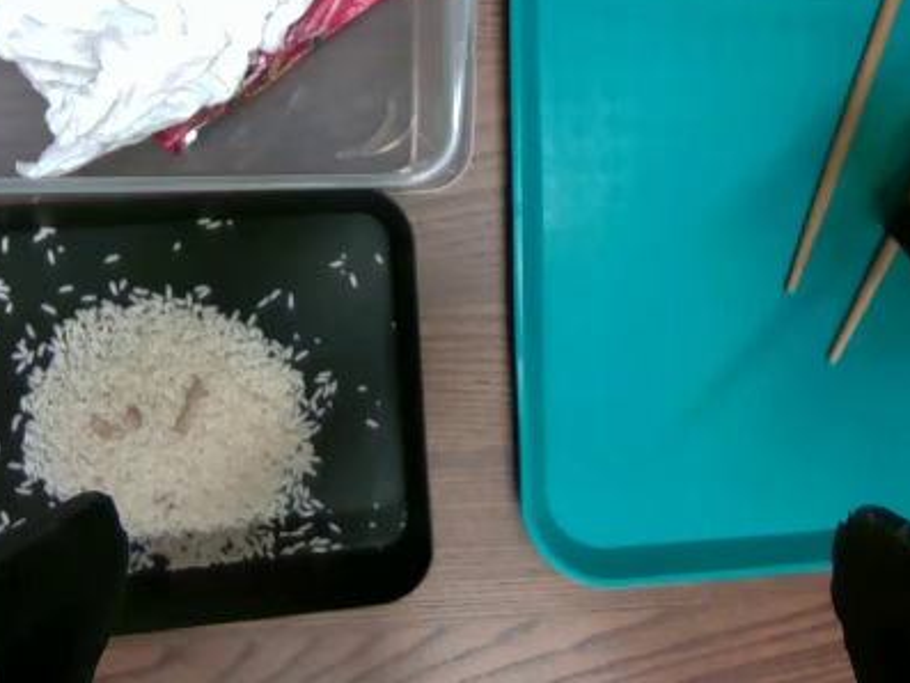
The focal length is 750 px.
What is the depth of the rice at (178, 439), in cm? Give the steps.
Actual span ≈ 13.4 cm
Opposite edges: (39, 369), (297, 499)
Span in the image = √((297 − 39)² + (499 − 369)²) = 289 px
Distance from the camera = focal length × actual span / span in the image = 750 × 13.4 / 289 = 34.8 cm
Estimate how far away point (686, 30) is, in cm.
37.4
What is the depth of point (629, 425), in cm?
38.2
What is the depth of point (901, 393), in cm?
40.1
